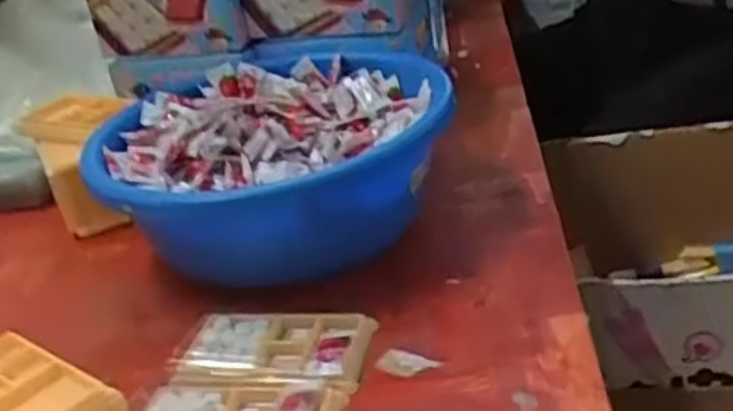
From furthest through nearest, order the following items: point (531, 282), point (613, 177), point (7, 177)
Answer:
1. point (613, 177)
2. point (7, 177)
3. point (531, 282)

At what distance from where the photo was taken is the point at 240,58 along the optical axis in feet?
2.959

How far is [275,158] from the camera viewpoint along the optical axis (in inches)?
29.73

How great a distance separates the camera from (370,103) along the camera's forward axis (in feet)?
2.621

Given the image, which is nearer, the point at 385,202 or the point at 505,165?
the point at 385,202

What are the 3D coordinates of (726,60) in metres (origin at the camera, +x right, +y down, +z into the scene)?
(0.578, -0.234, 1.344)

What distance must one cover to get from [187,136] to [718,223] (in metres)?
0.754

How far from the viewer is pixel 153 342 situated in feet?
2.143

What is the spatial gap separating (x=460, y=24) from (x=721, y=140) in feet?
1.273

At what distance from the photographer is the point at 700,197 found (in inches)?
44.49

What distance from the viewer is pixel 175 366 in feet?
1.974

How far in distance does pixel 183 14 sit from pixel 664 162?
0.652 m

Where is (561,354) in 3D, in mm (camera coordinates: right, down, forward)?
(133, 102, 569)

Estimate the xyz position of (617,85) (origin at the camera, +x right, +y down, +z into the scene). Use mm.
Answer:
(384, -184, 1282)

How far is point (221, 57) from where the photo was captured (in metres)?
0.891

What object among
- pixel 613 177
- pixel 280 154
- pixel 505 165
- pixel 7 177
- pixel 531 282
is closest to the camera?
pixel 531 282

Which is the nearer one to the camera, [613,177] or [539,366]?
[539,366]

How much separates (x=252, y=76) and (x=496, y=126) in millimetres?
272

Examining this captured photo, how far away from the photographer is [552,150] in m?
1.100

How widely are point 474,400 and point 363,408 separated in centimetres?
7.3

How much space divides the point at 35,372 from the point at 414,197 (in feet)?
1.058

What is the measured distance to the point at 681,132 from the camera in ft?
3.593

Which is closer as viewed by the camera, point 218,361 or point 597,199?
point 218,361
